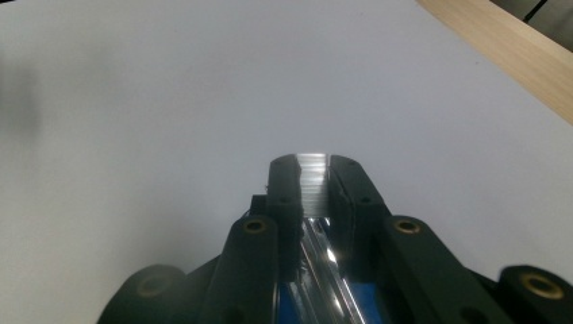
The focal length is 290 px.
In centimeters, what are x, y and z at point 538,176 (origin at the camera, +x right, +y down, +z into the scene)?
(15.3, 0.9, 17.6)

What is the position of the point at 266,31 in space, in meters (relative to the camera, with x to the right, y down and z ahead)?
(-0.018, -0.119, 0.269)

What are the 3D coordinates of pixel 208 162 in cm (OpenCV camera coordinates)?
(-5.1, 0.1, 19.3)

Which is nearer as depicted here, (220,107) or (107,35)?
(220,107)

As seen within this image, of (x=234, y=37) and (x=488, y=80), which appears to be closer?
(x=488, y=80)

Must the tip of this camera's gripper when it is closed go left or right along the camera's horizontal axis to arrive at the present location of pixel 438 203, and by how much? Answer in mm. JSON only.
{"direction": "right", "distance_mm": 80}

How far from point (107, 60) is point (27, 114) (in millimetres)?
75

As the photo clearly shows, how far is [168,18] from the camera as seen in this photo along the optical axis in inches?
11.46

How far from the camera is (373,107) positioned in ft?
0.698

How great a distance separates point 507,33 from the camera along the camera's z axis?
0.285 metres

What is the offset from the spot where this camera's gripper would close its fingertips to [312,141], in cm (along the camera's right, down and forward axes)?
(0.9, -2.0, 8.6)

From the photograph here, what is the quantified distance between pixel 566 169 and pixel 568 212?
3.1 cm

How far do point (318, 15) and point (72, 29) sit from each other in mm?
243

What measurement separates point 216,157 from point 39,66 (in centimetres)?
20.0

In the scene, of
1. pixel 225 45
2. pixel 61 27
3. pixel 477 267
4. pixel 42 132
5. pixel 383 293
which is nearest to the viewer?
pixel 383 293

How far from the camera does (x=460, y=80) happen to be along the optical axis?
0.223 m

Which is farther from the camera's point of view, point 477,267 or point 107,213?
point 107,213

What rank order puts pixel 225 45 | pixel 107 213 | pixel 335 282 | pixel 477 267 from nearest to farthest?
pixel 335 282 → pixel 477 267 → pixel 107 213 → pixel 225 45

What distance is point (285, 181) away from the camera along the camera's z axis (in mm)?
86

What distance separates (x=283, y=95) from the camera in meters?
0.224

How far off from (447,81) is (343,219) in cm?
19.6

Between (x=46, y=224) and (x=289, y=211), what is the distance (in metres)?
0.178

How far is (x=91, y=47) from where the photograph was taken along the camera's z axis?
27.0cm

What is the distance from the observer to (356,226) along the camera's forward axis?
0.243 ft

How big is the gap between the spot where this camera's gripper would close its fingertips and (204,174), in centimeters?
9.7

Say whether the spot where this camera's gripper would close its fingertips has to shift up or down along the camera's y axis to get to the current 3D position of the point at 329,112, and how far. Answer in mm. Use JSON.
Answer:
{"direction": "up", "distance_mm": 42}

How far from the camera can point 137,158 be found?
19.8cm
